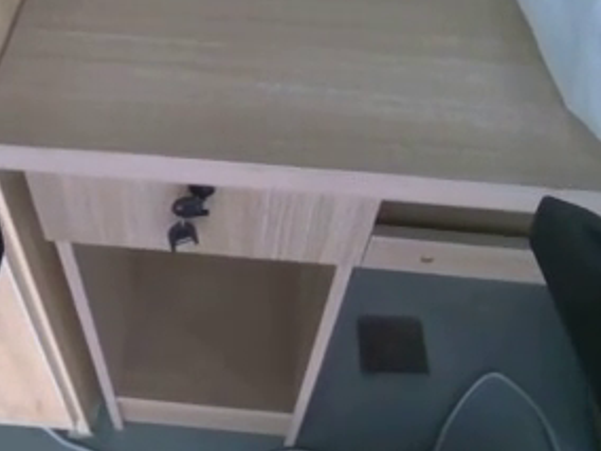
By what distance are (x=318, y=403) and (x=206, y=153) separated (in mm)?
723

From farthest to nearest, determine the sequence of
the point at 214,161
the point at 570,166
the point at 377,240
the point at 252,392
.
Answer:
1. the point at 252,392
2. the point at 377,240
3. the point at 570,166
4. the point at 214,161

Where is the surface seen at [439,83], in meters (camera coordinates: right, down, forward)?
(0.105, -0.110, 0.582)

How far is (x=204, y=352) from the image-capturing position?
103.2cm

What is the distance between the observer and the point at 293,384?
99.7 cm

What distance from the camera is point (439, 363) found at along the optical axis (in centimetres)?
121.2

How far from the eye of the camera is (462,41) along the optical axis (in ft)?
2.02

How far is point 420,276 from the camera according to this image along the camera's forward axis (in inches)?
51.77

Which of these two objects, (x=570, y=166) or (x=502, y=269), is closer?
(x=570, y=166)

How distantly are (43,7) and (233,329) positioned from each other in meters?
0.60

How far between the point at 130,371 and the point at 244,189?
0.55 m

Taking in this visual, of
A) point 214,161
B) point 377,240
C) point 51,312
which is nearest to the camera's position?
point 214,161

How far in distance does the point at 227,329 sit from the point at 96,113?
1.953ft

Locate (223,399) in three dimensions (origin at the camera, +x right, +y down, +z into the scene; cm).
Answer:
(-11.2, 24.9, 99.3)

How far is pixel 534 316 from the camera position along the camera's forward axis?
1.29 meters

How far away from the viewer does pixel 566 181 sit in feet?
1.75

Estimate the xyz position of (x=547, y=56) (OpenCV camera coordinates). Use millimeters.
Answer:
(185, -129, 581)

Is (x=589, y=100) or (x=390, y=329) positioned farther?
(x=390, y=329)

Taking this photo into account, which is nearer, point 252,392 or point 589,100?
point 589,100

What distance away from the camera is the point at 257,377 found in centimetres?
102.1

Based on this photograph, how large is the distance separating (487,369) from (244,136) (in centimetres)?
83.6

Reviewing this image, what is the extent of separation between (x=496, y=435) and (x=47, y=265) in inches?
30.69

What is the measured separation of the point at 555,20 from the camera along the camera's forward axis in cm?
56.5
